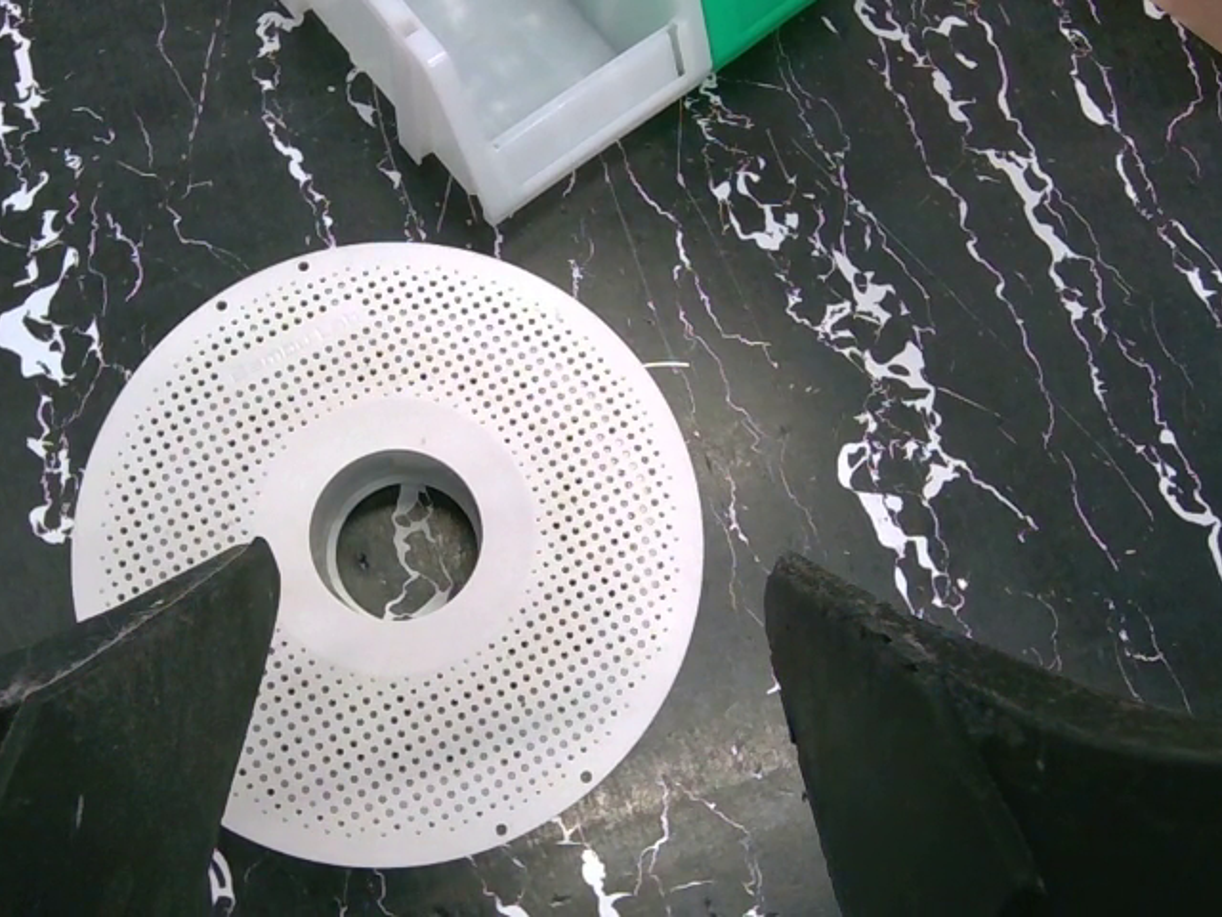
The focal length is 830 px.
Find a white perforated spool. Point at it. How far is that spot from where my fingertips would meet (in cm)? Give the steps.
Where the fingertips would meet: pixel (514, 565), depth ≈ 14.9 cm
White perforated spool: pixel (443, 721), depth ≈ 25.1 cm
Forward = object depth - fingertip depth = 25.1 - 14.9 = 10.2 cm
Right of the fingertips ≈ -2.3 cm
Down from the fingertips ≈ 6.0 cm
Straight-line distance = √(forward² + right² + down²) = √(10.2² + (-2.3)² + 6.0²) = 12.1 cm
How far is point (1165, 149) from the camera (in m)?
0.40
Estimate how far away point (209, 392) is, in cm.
26.7
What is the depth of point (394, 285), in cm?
27.8
